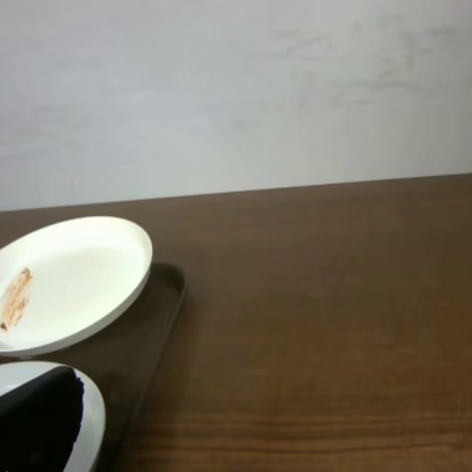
fingertips to the narrow black tray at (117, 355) under 200 mm? (yes/no) No
